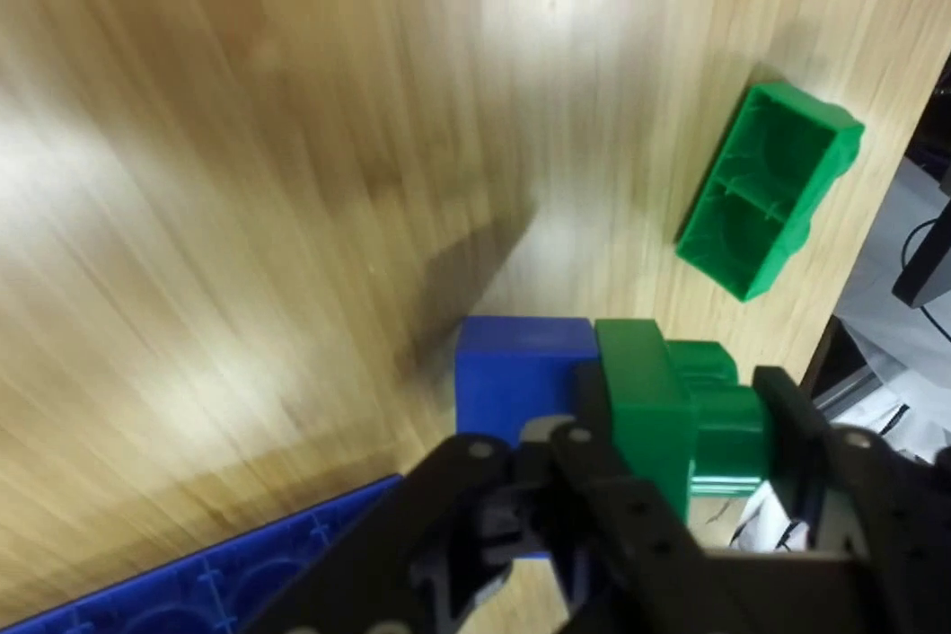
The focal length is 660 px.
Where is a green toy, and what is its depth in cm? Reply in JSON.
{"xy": [789, 149], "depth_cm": 19.5}
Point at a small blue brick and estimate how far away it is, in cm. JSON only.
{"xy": [522, 353], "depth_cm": 16.2}
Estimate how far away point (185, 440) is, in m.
0.155
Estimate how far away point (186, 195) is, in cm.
11.8
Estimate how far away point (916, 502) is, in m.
0.100
